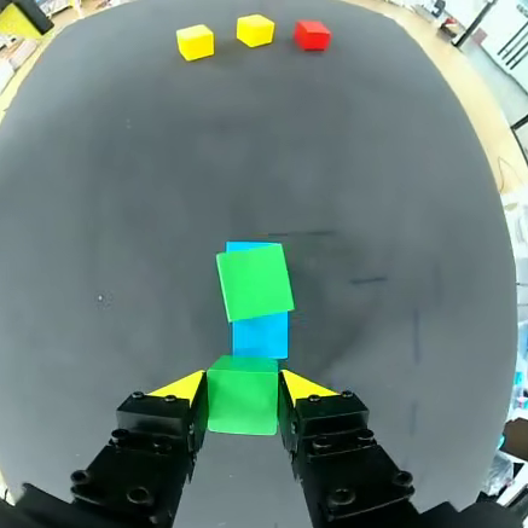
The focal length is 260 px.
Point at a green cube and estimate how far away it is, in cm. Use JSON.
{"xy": [253, 274], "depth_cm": 10.9}
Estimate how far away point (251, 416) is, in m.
0.101
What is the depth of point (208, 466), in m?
0.152
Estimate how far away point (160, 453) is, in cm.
5.3
